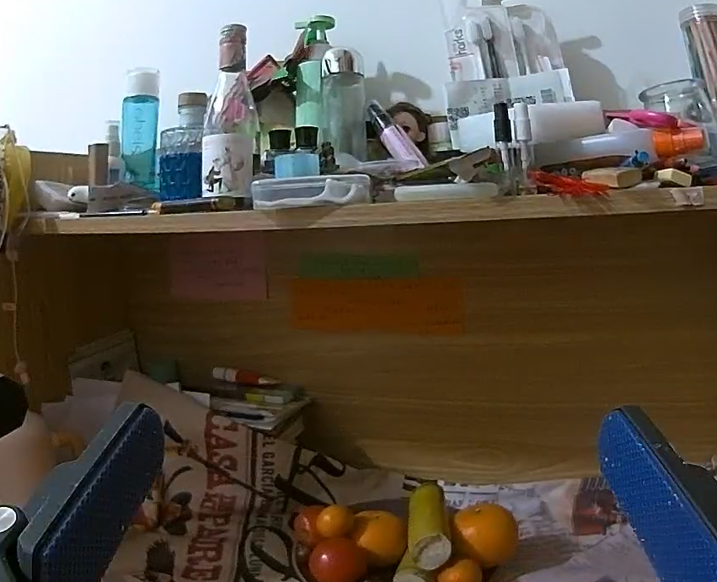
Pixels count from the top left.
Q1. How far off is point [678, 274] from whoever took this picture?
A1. Depth: 18.6 inches.

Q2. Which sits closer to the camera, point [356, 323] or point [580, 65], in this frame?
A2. Point [580, 65] is in front.

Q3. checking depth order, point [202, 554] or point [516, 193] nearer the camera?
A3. Point [516, 193] is in front.

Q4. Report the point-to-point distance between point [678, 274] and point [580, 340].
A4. Just about 5.1 inches.

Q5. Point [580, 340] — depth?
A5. 20.4 inches, roughly.

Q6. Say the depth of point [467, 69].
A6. Depth: 18.5 inches.

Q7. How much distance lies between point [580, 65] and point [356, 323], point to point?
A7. Best guess: 15.1 inches.

